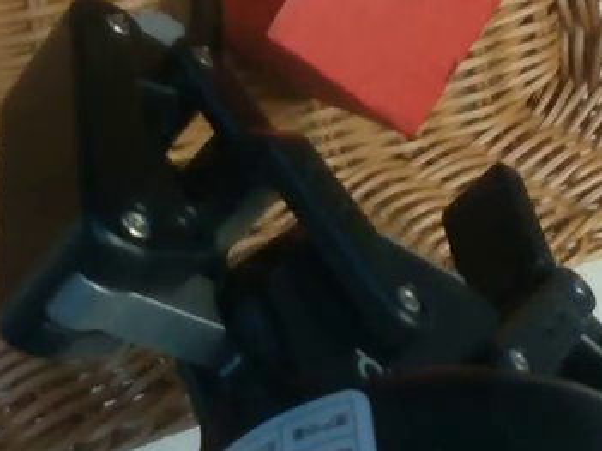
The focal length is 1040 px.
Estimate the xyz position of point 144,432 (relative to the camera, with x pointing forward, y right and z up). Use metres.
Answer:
(0.243, -0.037, -0.049)

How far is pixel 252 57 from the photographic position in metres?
0.275

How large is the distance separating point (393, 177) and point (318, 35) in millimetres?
88

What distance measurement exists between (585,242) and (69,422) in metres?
0.152

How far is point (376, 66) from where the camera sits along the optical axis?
246 millimetres

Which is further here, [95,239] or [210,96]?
[210,96]

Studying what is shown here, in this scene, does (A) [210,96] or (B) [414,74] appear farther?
(B) [414,74]

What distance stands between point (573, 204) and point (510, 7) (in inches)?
2.54

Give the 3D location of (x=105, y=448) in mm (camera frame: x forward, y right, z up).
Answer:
(241, -46, -52)

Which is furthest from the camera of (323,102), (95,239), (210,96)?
(323,102)

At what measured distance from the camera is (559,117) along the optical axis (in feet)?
1.117

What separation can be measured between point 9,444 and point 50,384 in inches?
0.77

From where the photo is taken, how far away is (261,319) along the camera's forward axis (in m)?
0.148

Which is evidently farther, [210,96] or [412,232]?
[412,232]

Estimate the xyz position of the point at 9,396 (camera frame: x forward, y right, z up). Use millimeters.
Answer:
(248, -70, -42)

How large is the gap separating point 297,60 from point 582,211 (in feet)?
0.361

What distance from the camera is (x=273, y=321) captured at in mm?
147

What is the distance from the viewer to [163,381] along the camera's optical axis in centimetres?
24.9

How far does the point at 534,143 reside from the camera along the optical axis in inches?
13.06

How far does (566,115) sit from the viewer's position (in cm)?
34.0

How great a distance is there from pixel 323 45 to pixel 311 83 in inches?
1.13

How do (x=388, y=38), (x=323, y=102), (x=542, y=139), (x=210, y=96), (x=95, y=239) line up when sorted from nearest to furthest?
(x=95, y=239)
(x=210, y=96)
(x=388, y=38)
(x=323, y=102)
(x=542, y=139)

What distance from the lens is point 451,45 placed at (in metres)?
0.254
